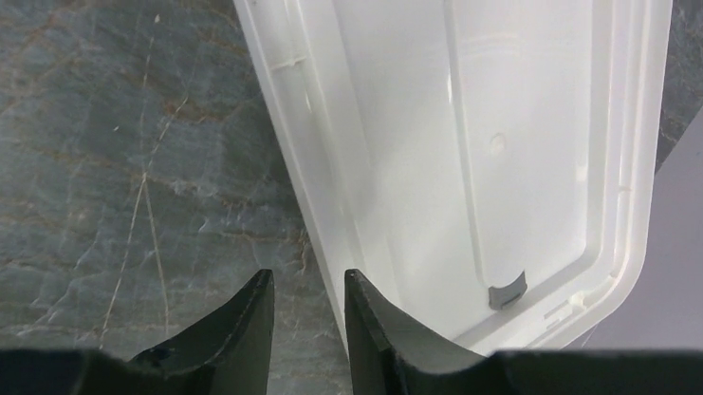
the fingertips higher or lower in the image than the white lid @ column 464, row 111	lower
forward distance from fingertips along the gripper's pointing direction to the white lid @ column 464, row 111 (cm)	8.1
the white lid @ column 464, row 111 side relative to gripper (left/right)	right
